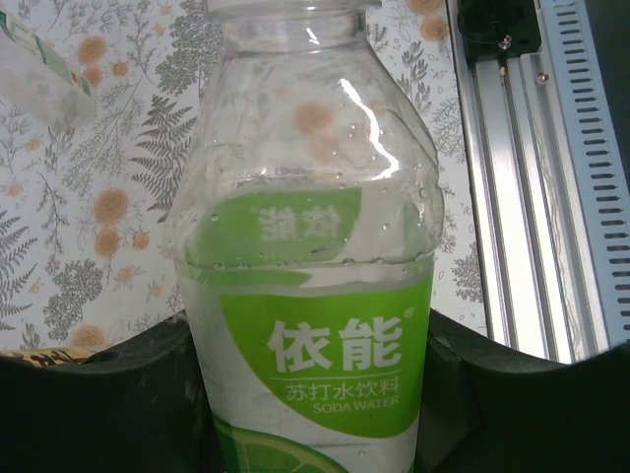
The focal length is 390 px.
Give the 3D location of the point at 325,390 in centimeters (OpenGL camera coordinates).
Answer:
(0.3, -3.1, -7.7)

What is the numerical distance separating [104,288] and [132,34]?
313 mm

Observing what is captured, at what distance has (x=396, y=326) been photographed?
7.6cm

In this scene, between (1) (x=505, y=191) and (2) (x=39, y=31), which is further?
(2) (x=39, y=31)

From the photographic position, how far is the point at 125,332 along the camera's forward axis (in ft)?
1.236

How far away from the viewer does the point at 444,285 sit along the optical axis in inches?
13.44

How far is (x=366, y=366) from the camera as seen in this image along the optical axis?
0.253 ft

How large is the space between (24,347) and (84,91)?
0.926 ft

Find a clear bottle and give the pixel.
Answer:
(44, 64)

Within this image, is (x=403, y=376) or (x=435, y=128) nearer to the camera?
(x=403, y=376)

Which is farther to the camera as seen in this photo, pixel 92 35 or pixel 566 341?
pixel 92 35

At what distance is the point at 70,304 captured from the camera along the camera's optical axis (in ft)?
1.295

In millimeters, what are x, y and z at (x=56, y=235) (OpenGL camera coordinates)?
(-279, 3, -418)

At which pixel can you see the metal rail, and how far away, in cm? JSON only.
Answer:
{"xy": [531, 148], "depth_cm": 35.9}

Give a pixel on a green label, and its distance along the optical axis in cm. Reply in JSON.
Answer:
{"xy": [315, 296], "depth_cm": 7.2}

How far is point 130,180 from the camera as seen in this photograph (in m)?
0.420

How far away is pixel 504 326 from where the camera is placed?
0.325 m

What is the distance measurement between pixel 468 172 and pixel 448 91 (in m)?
0.090

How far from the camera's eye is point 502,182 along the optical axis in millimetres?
356

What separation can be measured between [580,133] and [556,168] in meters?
0.042
